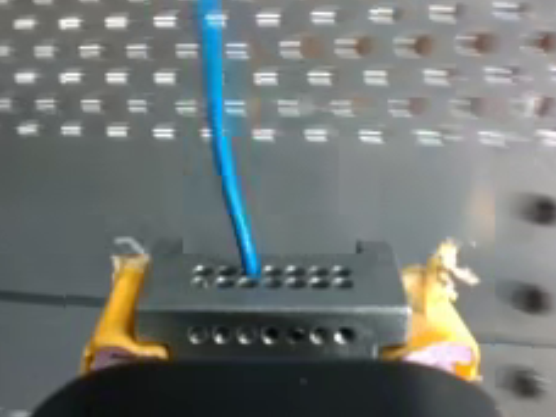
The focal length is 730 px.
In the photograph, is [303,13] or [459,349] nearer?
[459,349]

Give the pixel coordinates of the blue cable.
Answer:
(220, 125)

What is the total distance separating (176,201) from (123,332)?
167 mm

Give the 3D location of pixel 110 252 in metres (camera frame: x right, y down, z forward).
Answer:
(-0.068, 0.018, 0.294)

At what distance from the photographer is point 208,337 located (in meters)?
0.117

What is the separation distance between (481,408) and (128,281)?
0.068 metres

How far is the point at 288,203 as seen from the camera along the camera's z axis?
27.0 centimetres

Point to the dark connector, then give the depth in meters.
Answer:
[267, 301], 0.115 meters

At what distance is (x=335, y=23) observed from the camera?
0.843 ft

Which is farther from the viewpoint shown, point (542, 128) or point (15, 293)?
point (15, 293)

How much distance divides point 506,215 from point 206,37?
124mm

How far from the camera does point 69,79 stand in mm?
288

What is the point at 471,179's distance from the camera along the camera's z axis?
0.250 metres

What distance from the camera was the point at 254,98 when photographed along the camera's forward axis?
268 mm

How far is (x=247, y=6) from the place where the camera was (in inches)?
10.43

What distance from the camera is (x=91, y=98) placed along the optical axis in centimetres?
28.7

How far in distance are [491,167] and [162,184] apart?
4.80 inches

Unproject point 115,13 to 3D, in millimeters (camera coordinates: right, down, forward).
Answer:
(-61, -74, 279)

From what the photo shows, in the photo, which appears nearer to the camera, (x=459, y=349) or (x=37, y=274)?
(x=459, y=349)
